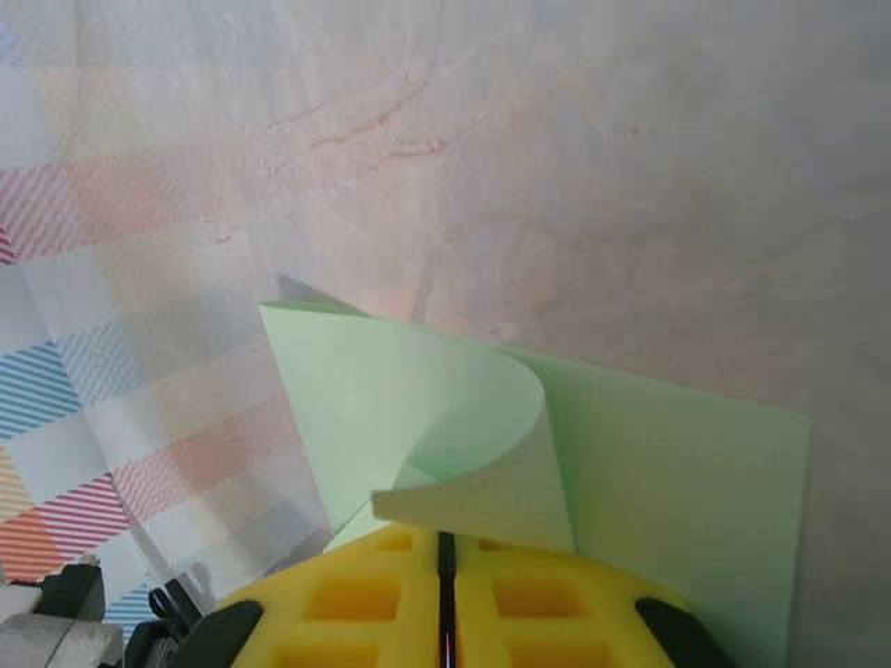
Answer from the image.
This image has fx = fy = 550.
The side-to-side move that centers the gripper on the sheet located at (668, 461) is 2.3 cm to the right.
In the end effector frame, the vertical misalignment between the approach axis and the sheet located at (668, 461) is 3.5 cm up.
